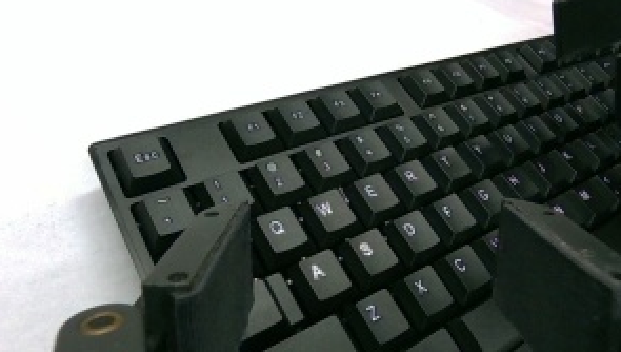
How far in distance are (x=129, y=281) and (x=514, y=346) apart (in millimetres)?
126

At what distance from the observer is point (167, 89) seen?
0.200 meters

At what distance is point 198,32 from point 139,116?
0.203 feet

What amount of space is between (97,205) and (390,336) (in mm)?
107

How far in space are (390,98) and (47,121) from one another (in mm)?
133

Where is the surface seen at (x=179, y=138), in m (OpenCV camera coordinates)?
(-0.045, -0.013, 0.162)

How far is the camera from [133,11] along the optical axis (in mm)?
227

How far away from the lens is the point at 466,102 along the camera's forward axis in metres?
0.202

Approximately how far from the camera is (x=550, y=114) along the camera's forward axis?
0.212 metres

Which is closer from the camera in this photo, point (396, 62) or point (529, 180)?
point (529, 180)

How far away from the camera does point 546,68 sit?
237 mm

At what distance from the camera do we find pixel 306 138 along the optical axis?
173 millimetres

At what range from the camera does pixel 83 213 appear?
15.8cm

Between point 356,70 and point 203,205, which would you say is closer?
point 203,205

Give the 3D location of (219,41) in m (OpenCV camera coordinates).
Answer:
(-0.043, -0.065, 0.227)

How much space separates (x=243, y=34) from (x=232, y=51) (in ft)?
0.048

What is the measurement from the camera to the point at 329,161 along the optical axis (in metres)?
0.165

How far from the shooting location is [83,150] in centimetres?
17.4

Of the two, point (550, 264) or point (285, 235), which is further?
point (285, 235)

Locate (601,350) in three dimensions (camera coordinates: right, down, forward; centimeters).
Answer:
(4.4, 2.7, 6.5)

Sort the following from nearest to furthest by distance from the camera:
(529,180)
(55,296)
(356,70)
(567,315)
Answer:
(567,315), (55,296), (529,180), (356,70)

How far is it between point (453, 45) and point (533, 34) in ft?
0.229

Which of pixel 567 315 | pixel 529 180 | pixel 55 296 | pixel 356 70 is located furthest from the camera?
pixel 356 70
